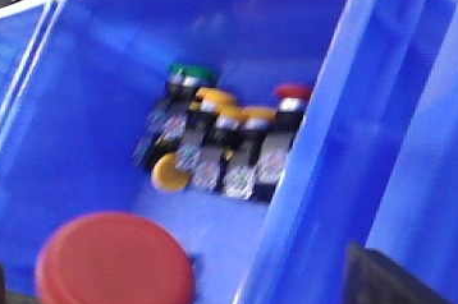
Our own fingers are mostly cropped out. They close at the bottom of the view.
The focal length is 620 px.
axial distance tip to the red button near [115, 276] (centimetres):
2.3
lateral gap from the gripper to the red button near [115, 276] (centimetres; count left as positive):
+1.3
